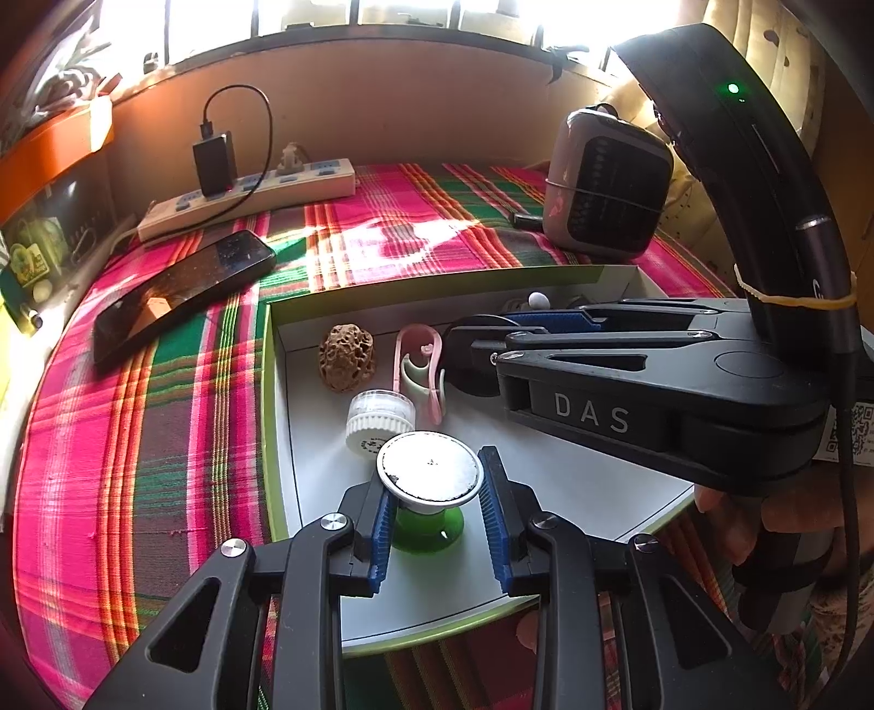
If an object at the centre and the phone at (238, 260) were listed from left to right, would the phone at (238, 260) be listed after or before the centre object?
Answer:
before
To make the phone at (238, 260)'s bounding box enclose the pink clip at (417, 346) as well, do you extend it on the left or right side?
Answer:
right
